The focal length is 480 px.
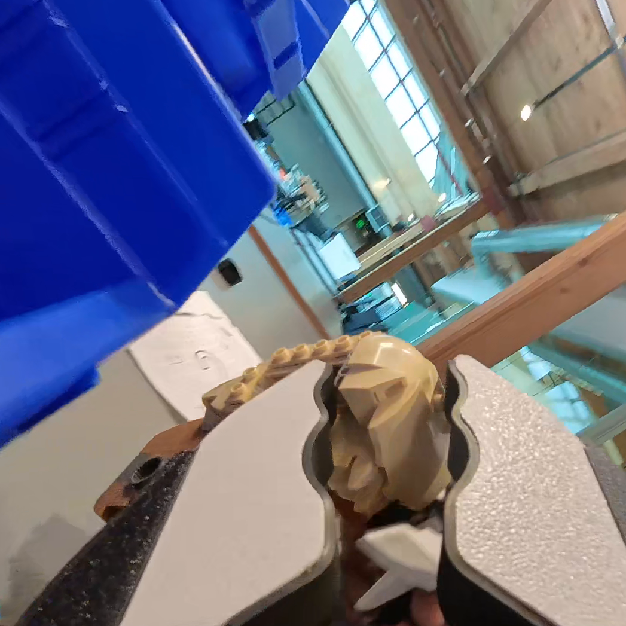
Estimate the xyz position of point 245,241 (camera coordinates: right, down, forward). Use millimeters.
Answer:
(-178, -180, 1494)

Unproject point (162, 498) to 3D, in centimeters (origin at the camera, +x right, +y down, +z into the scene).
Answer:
(-2.5, 3.3, 8.3)

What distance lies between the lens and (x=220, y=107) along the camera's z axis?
164 mm

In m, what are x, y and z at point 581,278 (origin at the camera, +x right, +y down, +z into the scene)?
(0.914, -0.110, 1.556)

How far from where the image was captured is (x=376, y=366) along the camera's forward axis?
11.8cm

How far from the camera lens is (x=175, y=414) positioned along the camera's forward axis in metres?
0.297

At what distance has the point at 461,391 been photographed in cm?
10.6

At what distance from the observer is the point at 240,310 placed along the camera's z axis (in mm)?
901

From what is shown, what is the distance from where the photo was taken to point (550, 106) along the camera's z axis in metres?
4.705

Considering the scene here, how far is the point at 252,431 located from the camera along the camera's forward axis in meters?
0.099

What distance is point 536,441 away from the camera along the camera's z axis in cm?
8.6

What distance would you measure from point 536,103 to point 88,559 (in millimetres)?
5533

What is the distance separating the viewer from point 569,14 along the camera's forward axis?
388.6cm
